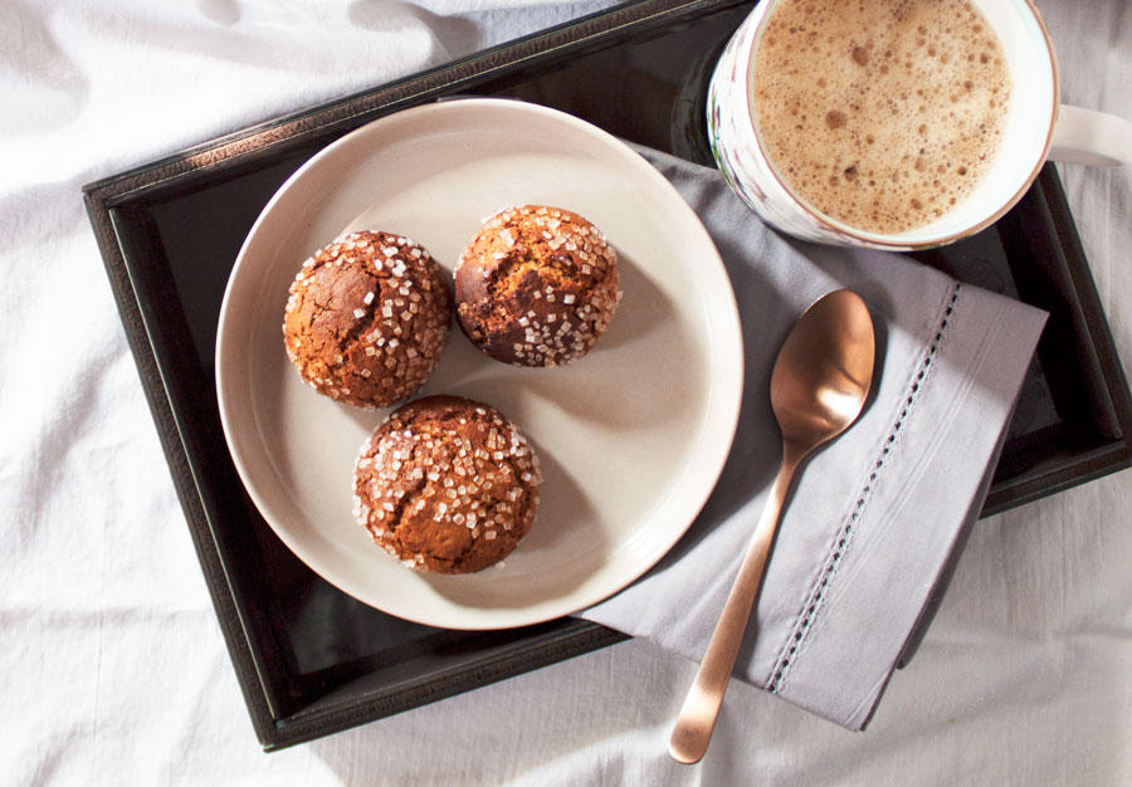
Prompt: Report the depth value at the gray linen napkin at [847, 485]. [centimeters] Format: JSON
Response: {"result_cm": 34.4}

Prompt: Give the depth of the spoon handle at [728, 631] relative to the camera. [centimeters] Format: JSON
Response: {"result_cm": 34.2}

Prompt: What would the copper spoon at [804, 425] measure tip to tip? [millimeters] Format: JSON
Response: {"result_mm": 160}

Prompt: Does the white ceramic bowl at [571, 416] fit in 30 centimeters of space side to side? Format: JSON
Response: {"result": true}

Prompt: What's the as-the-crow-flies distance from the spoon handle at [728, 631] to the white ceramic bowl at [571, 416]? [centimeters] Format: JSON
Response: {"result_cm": 8.6}

